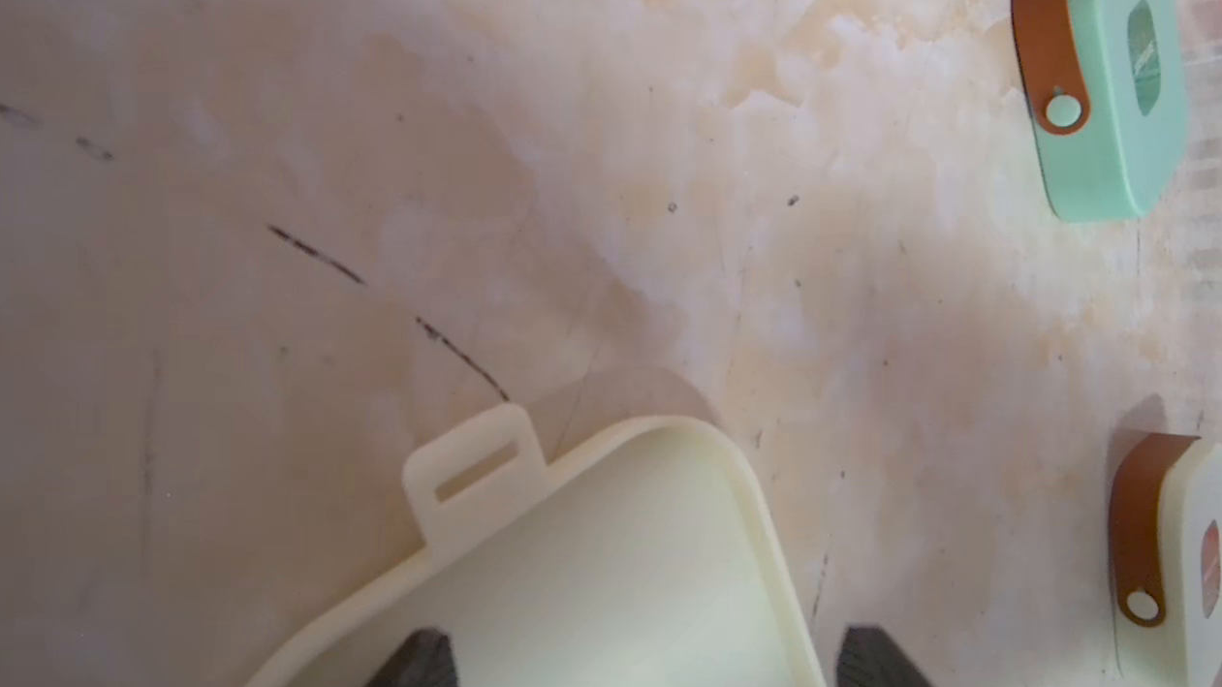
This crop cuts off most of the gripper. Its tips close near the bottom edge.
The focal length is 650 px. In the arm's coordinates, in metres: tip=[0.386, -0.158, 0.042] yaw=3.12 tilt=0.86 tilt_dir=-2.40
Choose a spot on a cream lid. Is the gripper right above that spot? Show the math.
Cream lid: at (591, 526)
Where the gripper would land: (549, 612)
Gap right in the image ≈ 0.009 m
Gap up in the image ≈ 0.013 m
Image right, in the arm's axes = (cos(yaw), sin(yaw)) = (cos(3.12), sin(3.12)) = (-1.000, 0.022)
Image up, in the arm's axes = (-sin(yaw), cos(yaw)) = (-0.022, -1.000)
Move = gap right * image right + gap up * image up = 0.009 * (-1.000, 0.022) + 0.013 * (-0.022, -1.000) = (-0.009, -0.013) m
Goal = tip + move = (0.386, -0.158) + (-0.009, -0.013) = (0.377, -0.171) m
Length of the move = sqrt((-0.009)^2 + (-0.013)^2) = 0.016 m
Lined up (within 0.02 m)? 0.016 < 0.02, so yes
